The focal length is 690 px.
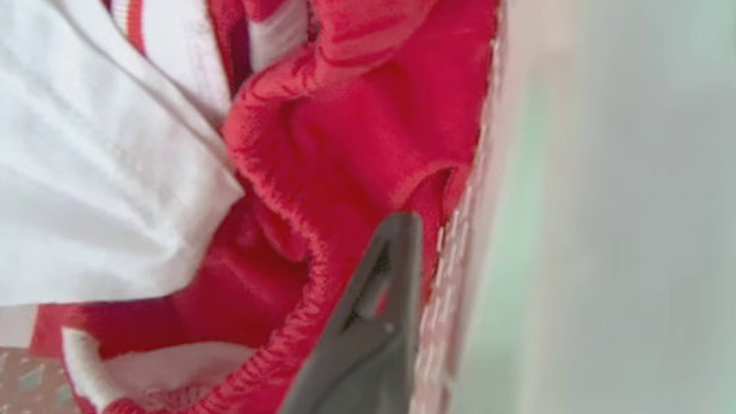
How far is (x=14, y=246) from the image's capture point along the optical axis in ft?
0.542

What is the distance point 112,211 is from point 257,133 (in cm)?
3.9

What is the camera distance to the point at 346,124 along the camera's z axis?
0.505 ft

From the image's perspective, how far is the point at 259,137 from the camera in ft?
0.486

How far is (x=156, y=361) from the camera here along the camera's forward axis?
0.177 meters

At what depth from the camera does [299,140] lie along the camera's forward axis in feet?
0.501

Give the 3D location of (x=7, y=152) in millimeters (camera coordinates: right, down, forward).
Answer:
(-78, -12, 161)

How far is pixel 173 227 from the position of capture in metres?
0.158

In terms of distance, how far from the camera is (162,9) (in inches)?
5.96

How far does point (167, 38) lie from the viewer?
0.152m

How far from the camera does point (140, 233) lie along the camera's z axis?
159 mm

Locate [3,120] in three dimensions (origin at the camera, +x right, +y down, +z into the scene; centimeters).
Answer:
(-7.8, -1.9, 15.8)

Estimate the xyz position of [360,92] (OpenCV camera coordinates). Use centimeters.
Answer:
(-0.2, -2.5, 15.2)
